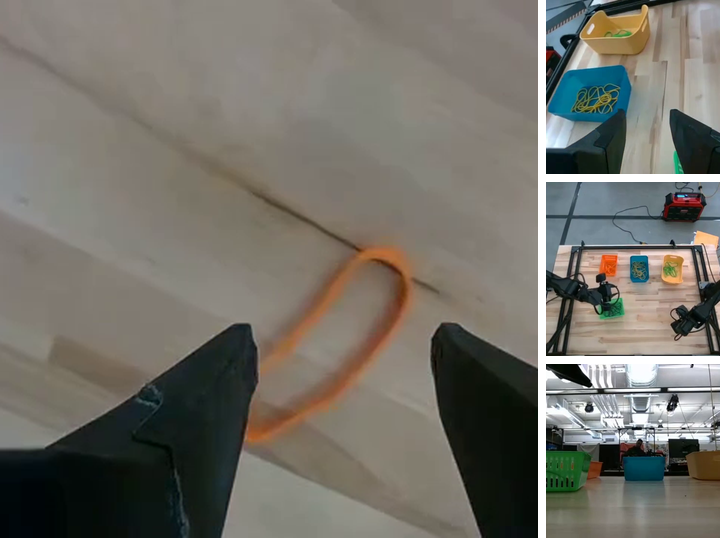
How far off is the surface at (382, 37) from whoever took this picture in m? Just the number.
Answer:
0.117
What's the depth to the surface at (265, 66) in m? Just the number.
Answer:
0.124
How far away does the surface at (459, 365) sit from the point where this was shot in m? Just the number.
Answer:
0.089
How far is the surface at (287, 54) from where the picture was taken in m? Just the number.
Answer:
0.122
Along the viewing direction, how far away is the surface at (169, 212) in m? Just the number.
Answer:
0.144
